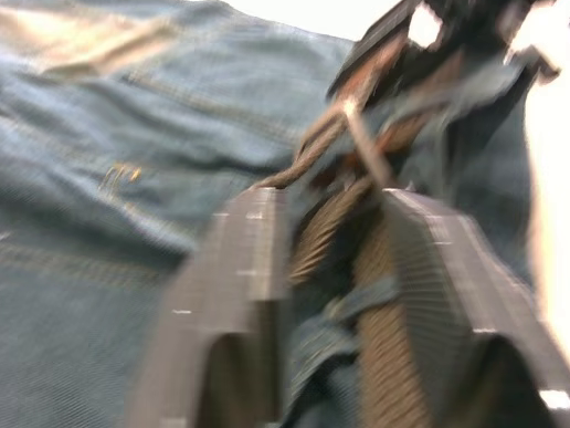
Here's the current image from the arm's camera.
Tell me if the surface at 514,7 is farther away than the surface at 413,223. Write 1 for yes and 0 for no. 1
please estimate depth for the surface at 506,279 6.9 centimeters
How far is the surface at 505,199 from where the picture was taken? 23.2 centimeters
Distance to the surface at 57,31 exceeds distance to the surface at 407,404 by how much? 22.8 centimeters
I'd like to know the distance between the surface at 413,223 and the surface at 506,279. 1.9 centimeters
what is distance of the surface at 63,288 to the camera 20.6 centimeters
